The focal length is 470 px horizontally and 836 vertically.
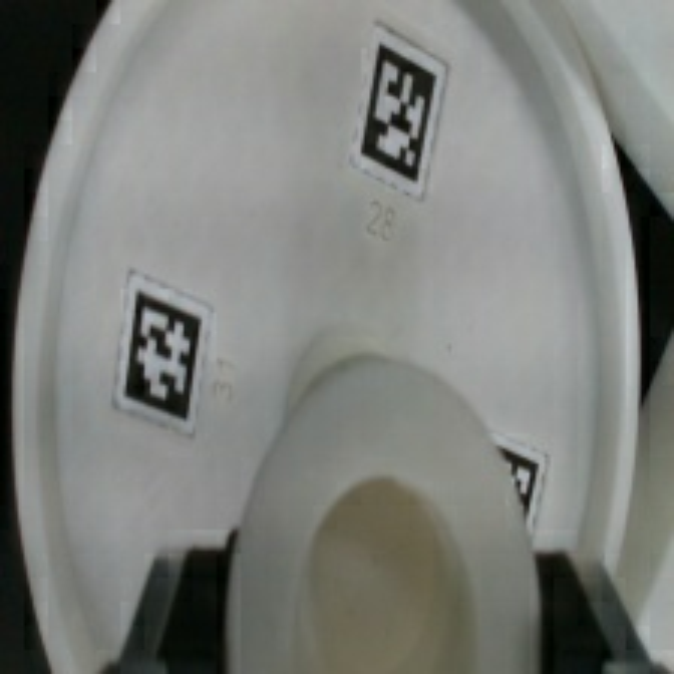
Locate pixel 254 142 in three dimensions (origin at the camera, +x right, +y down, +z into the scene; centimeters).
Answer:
(-2.8, -3.4, 15.2)

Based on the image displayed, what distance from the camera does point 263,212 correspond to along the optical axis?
155mm

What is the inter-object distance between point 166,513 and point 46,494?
0.116 ft

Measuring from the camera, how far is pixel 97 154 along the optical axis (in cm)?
14.4

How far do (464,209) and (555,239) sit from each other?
1.35 inches

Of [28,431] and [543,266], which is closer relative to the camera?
[28,431]

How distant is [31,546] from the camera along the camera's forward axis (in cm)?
14.4

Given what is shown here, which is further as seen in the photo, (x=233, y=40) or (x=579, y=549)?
(x=579, y=549)

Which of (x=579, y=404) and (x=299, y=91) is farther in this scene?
(x=579, y=404)

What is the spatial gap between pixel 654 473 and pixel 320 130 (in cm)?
13.9

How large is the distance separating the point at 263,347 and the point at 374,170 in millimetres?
50

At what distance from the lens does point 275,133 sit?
0.152 m

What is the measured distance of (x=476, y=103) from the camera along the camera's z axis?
0.161 metres

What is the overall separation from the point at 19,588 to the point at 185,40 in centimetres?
11.9

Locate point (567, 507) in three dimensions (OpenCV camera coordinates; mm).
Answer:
(86, 38, 183)

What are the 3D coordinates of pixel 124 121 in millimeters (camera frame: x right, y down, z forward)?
(-66, -36, 145)

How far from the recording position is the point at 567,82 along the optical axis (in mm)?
153

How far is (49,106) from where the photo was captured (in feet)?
0.481

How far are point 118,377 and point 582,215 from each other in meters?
0.159

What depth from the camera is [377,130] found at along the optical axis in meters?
0.157

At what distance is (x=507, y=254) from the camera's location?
169 mm
